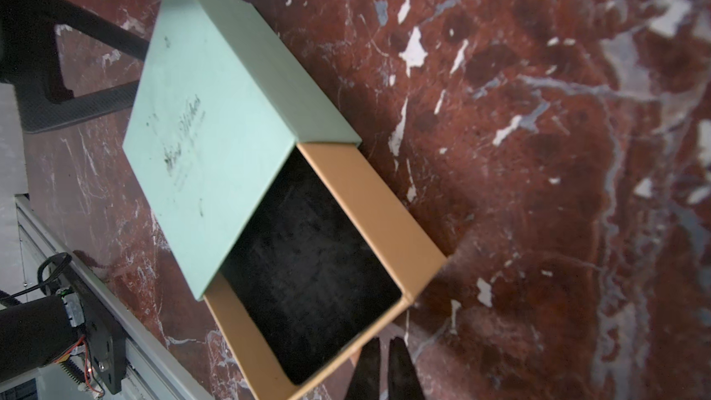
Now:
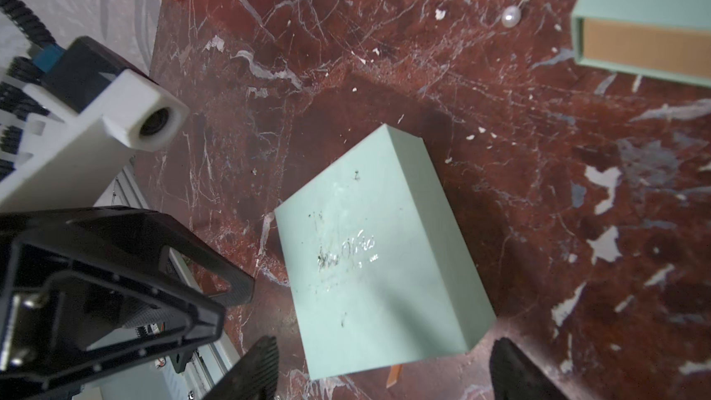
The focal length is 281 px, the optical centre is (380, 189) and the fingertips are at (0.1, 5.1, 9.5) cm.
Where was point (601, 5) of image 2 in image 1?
out of view
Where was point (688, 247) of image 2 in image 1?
[474, 14]
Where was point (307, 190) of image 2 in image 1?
[138, 99]
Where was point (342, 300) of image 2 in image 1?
[194, 187]
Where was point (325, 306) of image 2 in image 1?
[184, 208]
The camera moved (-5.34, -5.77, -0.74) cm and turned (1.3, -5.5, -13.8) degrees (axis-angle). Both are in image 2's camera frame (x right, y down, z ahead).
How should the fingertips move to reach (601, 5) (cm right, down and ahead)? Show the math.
Same point in image 1: out of view, so can't triangulate
Depth by eye ≈ 8.0 cm
Right of the camera ≈ 6.3 cm
Down from the camera ≈ -4.9 cm
Offset = (right, down, depth) − fingertips = (6.3, -4.9, 8.0) − (0.1, 5.1, 9.5) = (6.2, -10.0, -1.5) cm
Would the fingertips close on that exact spot? no
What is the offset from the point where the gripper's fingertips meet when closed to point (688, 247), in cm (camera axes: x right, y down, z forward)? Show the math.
Same point in image 1: (474, 14)
Lens distortion: small
With the camera's turn undone = (474, 14) rotated by (-1.3, 5.5, 13.8) degrees = (544, 47)
Parallax in y = 47 − 247 = -200 px
Pixels from centre = 47 − 189 = -142 px
Depth = (focal length × move down − pixels from centre × move ahead) / parallax = (281 × (-5.77) − (-142) × (-0.74)) / (-200) = (-1621.37 − 105.08) / (-200) = -1726.45 / (-200) = 8.6 cm
Right of the camera = (x − centre x) × depth / focal length = (688 − 380) × 8.6 / 281 = 9.4 cm
Down from the camera = (y − centre y) × depth / focal length = (247 − 189) × 8.6 / 281 = 1.8 cm
Offset = (right, down, depth) − fingertips = (9.4, 1.8, 8.6) − (0.1, 5.1, 9.5) = (9.3, -3.3, -0.9) cm
Would the fingertips close on that exact spot? no
